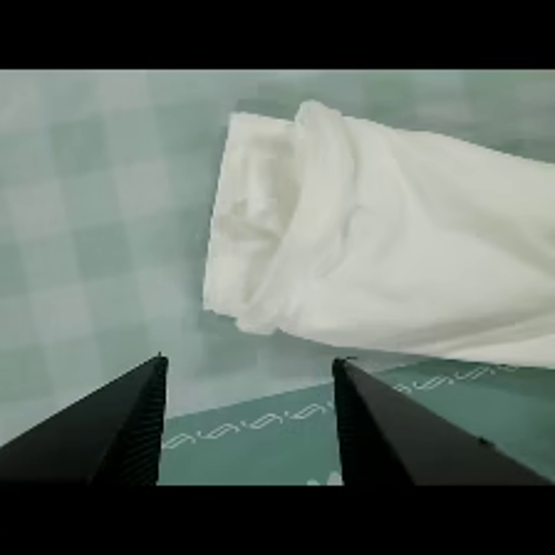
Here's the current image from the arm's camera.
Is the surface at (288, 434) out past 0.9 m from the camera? nope
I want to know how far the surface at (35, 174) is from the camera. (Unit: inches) The camera is 17.0 in from the surface at (35, 174).
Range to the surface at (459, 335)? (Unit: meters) That's 0.456 m.
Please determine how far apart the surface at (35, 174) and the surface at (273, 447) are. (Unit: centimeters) About 27.0 cm apart.
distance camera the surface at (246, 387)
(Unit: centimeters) Close to 45.5 cm.
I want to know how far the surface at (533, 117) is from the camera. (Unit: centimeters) Maybe 45.9 cm.
